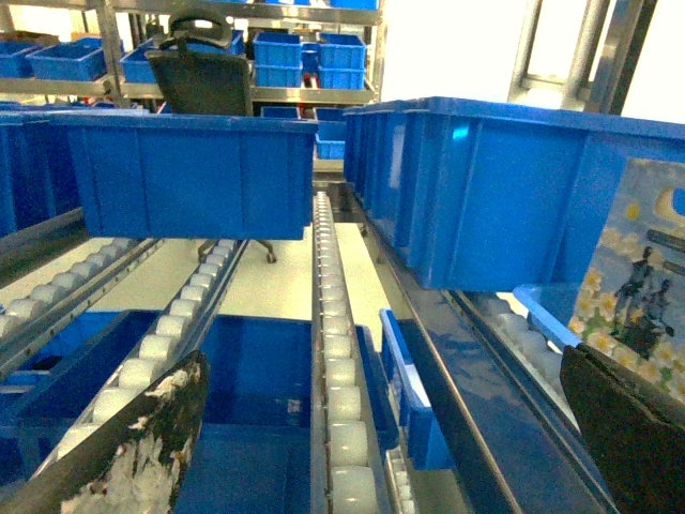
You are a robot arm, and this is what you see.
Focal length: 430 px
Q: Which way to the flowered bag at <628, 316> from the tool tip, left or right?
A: Right
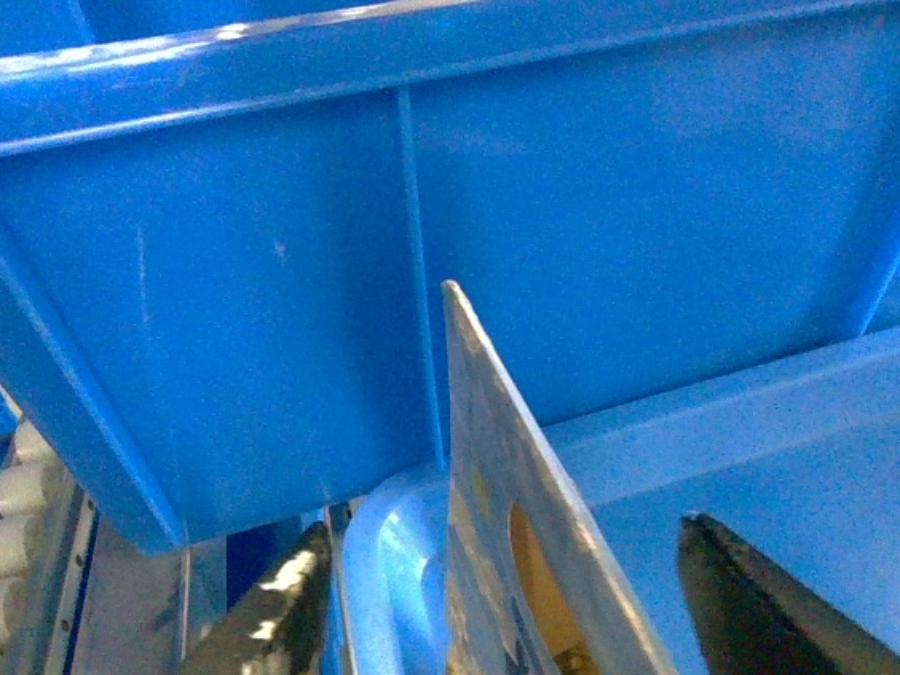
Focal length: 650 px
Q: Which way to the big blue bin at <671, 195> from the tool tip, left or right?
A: Right
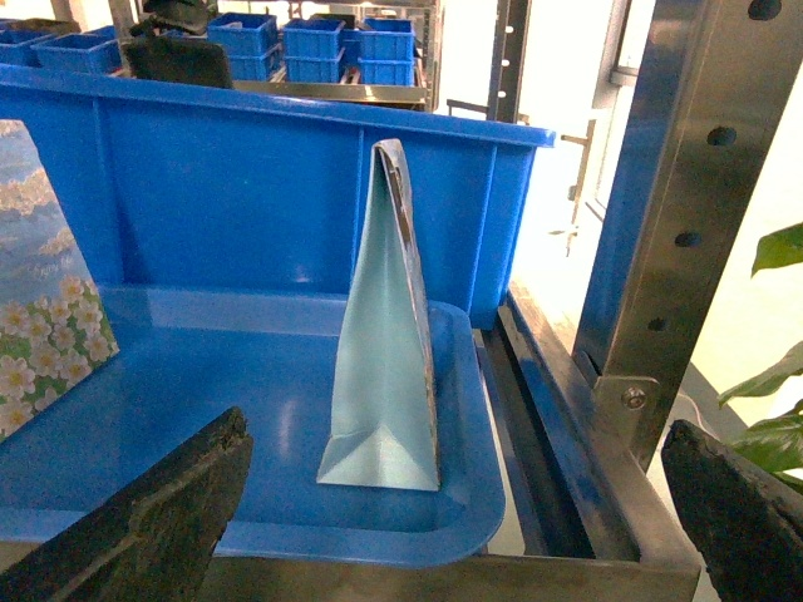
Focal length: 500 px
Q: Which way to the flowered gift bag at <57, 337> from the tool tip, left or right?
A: Left
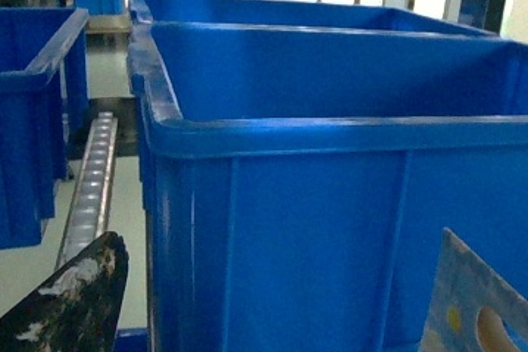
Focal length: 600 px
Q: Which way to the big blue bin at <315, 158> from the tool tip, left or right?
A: Left
